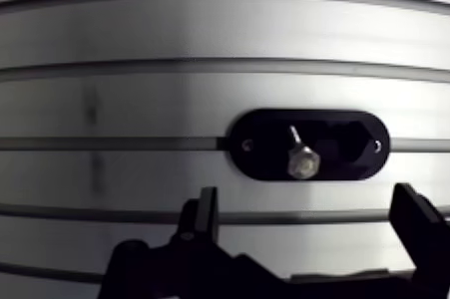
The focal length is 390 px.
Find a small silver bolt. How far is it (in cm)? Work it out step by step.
Position in the image: (303, 156)
Edges: (290, 152), (316, 154)
Apparent span = sqrt((316 - 290)**2 + (154 - 152)**2) = 26 px
Actual span ~ 1.4 cm
Depth = focal length * actual span / apparent span = 390 * 1.4 / 26 = 21.0 cm
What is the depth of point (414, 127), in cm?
24.4
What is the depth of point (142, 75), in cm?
23.4
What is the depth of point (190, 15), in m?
0.229
